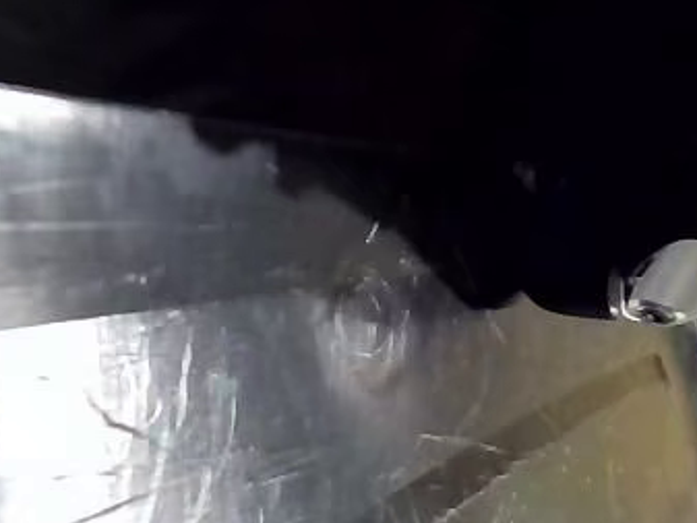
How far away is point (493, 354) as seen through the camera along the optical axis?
0.094 meters

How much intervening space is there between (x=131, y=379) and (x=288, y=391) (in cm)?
1.7

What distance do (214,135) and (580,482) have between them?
0.083 m

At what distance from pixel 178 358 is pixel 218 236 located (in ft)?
0.044

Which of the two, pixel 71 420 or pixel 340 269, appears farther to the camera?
pixel 340 269

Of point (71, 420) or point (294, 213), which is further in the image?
point (294, 213)

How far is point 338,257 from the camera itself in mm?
76

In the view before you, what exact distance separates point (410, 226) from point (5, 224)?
0.157 feet

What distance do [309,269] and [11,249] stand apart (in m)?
0.030

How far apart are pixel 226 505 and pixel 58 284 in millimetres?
26

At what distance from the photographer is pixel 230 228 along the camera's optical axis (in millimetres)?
68

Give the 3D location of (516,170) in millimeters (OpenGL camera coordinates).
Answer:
(22, 12, -81)

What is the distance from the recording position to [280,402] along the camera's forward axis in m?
0.068

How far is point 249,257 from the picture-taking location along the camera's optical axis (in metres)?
0.069

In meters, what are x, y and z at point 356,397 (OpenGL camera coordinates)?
(0.001, -0.017, -0.076)

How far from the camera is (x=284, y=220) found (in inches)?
2.85

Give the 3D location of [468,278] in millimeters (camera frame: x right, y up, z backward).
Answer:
(18, -3, -93)

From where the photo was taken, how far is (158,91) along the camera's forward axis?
6.5 centimetres

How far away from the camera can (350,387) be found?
0.248ft

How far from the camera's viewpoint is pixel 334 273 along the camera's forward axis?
0.076 meters

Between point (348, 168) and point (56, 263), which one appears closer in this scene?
point (56, 263)
